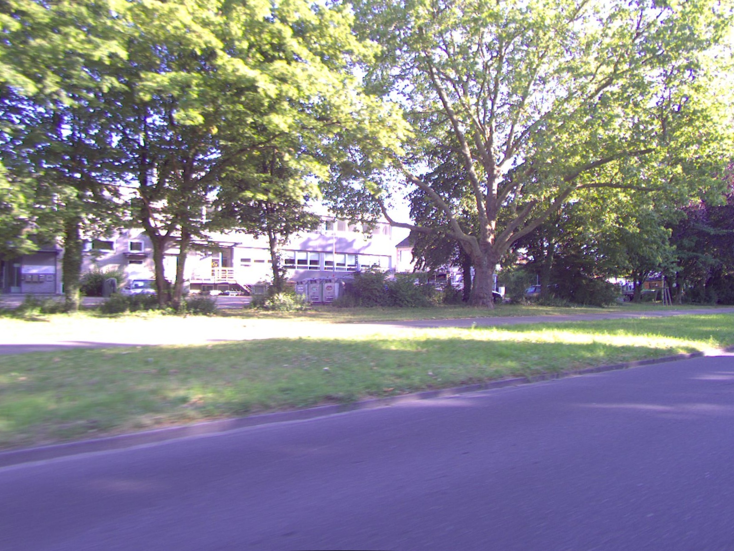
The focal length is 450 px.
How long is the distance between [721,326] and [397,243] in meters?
45.9

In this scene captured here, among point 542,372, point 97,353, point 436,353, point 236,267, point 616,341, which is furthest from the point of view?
point 236,267

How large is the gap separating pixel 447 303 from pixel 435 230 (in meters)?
3.86

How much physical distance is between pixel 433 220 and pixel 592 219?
9564 mm

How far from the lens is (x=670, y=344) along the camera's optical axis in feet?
35.3

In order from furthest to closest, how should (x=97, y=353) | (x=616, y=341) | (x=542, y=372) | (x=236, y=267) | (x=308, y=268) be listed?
(x=308, y=268) > (x=236, y=267) > (x=616, y=341) > (x=542, y=372) > (x=97, y=353)

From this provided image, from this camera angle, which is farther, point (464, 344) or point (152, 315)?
point (152, 315)

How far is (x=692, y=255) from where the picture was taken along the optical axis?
1555 inches

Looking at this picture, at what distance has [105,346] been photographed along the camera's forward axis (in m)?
7.87

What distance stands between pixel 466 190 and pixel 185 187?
15158 millimetres

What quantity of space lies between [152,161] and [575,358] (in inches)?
658

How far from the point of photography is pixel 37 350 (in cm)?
723

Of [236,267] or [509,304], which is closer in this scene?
[509,304]

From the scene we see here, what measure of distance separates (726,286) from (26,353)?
5666 cm

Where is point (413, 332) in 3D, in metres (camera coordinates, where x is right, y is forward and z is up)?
(1.07, 10.54, -1.27)

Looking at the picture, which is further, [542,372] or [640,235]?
[640,235]

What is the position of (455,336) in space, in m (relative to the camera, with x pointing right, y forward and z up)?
(1.95, 10.15, -1.30)

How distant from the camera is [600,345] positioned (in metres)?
10.0

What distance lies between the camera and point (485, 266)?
23609mm

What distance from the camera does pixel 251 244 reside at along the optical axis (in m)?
39.3

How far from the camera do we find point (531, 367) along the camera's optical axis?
305 inches

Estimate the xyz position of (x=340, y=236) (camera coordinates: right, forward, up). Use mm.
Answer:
(-2650, 44641, 3738)

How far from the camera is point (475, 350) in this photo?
28.6ft
